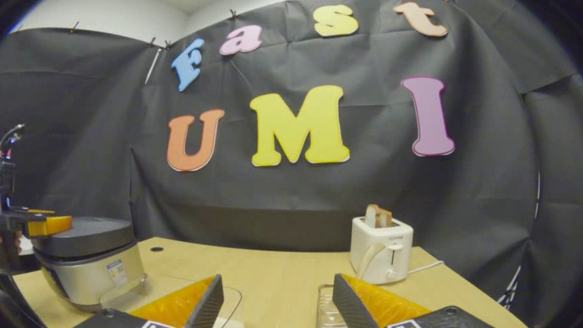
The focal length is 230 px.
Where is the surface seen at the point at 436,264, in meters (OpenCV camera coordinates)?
(0.426, 0.297, 0.485)

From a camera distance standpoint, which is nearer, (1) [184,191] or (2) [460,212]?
(2) [460,212]

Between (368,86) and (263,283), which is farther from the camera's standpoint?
(368,86)

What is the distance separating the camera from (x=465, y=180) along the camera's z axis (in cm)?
57.6

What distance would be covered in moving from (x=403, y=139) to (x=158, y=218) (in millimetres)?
1127

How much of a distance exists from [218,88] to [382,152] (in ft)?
2.487

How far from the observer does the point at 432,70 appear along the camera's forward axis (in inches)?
23.94

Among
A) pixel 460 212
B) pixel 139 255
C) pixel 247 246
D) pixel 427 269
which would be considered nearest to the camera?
pixel 139 255

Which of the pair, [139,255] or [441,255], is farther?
[441,255]

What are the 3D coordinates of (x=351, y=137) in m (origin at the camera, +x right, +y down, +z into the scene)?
(0.192, -0.102, 0.702)

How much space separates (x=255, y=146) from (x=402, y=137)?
0.507 meters

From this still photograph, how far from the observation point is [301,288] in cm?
45.7

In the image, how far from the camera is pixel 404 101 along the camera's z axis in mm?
640

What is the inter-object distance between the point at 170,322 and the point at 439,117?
785 millimetres

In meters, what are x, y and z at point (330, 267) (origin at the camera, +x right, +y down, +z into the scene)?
(0.120, 0.333, 0.583)

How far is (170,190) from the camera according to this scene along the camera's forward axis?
910 mm

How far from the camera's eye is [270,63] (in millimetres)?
861

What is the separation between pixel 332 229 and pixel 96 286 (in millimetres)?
692

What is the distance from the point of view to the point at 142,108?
1056 millimetres

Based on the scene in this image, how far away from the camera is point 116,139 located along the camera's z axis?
934 millimetres

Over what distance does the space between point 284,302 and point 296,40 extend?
1.037 m

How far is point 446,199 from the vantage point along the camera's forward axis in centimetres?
60.2

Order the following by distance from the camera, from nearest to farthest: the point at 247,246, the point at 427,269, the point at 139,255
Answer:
the point at 139,255, the point at 427,269, the point at 247,246
